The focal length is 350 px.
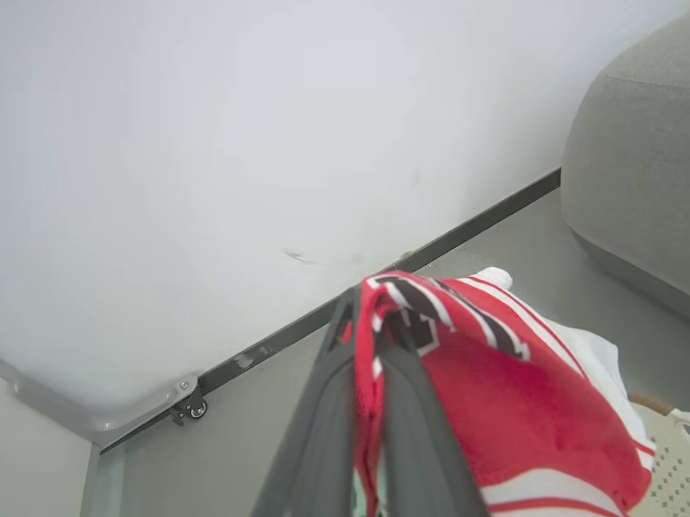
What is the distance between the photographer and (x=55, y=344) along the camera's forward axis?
60.1cm

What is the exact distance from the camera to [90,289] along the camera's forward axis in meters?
0.581

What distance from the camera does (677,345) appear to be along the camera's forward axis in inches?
17.77

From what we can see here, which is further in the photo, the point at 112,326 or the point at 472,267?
the point at 472,267

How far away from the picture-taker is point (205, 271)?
629 millimetres

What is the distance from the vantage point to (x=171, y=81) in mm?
487

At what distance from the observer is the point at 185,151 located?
1.746 ft

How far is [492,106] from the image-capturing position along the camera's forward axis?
25.57 inches

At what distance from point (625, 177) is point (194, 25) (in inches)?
22.70

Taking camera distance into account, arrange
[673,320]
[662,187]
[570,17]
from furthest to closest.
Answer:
[570,17], [673,320], [662,187]

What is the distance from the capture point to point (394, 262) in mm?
753

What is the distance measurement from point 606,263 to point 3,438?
3.148 ft

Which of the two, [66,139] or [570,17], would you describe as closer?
[66,139]

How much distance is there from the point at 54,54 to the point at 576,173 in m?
0.694

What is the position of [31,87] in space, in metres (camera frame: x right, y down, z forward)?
(-0.385, -0.211, 0.445)

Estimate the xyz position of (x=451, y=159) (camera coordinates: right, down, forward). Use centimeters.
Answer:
(21.0, -19.6, 67.8)

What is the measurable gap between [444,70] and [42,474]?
91.2cm

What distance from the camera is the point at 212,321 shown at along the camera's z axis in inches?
26.76

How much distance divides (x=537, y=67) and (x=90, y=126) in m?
0.739

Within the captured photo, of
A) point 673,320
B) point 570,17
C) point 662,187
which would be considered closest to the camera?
point 662,187

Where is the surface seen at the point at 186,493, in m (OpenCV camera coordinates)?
(-0.275, 0.408, 0.594)

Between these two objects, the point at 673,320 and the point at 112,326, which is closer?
the point at 673,320

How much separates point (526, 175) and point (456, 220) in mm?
193
